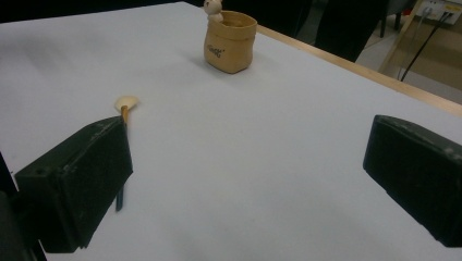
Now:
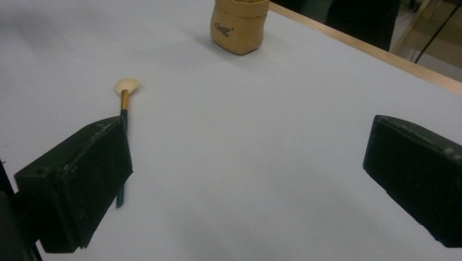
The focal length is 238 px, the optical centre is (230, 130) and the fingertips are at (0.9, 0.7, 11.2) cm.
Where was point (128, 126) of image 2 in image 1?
[127, 138]
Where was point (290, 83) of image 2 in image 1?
[278, 98]
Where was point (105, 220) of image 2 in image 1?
[104, 220]
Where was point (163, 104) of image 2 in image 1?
[160, 119]
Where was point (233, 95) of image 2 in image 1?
[225, 109]
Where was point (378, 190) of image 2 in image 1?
[374, 197]
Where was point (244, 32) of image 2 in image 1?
[235, 52]
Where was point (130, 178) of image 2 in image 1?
[129, 181]
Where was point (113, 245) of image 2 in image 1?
[112, 245]
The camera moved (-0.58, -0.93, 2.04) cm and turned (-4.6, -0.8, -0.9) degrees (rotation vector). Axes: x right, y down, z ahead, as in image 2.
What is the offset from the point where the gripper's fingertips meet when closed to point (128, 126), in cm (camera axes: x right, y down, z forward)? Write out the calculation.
Same point in image 1: (127, 138)
Lens distortion: small
With the camera's turn undone = (127, 138) rotated by (4.6, 0.8, 0.9) degrees = (131, 117)
Shift in y = 117 - 126 = -9 px, too small to triangulate
Depth ≈ 24.3 cm
Right of the camera = (x - centre x) × depth / focal length = (128 - 230) × 24.3 / 238 = -10.4 cm
Down from the camera = (y - centre y) × depth / focal length = (126 - 130) × 24.3 / 238 = -0.4 cm
Offset = (right, down, depth) - fingertips = (-10.4, -0.4, 24.3) - (0.9, 0.7, 11.2) = (-11.3, -1.1, 13.1) cm
Between the fingers? no
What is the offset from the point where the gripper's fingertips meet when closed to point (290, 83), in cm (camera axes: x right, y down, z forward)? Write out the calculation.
Same point in image 1: (278, 98)
Lens distortion: small
With the camera's turn undone = (278, 98) rotated by (4.6, 0.8, 0.9) degrees = (283, 79)
Shift in x = 283 - 290 = -7 px, too small to triangulate
Depth ≈ 32.5 cm
Right of the camera = (x - centre x) × depth / focal length = (290 - 230) × 32.5 / 238 = 8.2 cm
Down from the camera = (y - centre y) × depth / focal length = (83 - 130) × 32.5 / 238 = -6.4 cm
Offset = (right, down, depth) - fingertips = (8.2, -6.4, 32.5) - (0.9, 0.7, 11.2) = (7.3, -7.1, 21.3) cm
Between the fingers? no
